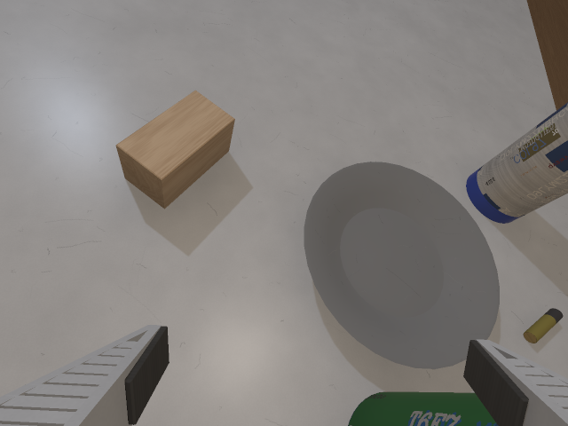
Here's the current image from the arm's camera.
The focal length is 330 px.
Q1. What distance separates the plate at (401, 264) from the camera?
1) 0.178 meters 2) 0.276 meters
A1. 2

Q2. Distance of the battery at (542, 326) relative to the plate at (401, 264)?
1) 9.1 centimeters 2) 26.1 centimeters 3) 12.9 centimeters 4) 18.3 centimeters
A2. 3

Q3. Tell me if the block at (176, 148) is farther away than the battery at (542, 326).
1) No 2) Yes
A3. 1

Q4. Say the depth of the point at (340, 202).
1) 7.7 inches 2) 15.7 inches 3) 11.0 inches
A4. 3

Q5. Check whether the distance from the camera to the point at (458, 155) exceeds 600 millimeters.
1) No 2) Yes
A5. 1

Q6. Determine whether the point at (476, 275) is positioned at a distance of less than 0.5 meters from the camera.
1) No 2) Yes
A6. 2

